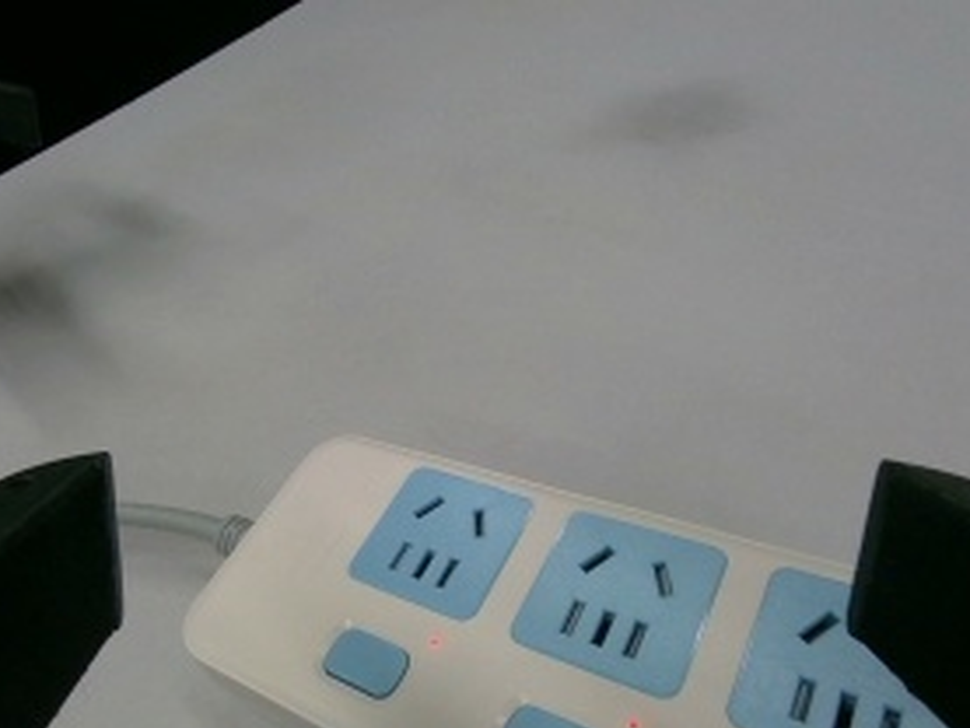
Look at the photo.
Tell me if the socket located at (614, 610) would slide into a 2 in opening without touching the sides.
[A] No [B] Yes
B
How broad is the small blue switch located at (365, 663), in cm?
1.1 cm
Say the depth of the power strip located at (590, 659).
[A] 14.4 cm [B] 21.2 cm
A
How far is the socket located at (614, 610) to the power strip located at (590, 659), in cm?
1.1 cm
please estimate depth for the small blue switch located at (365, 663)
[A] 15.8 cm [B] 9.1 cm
A
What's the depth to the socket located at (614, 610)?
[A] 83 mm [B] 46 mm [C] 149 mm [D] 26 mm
C
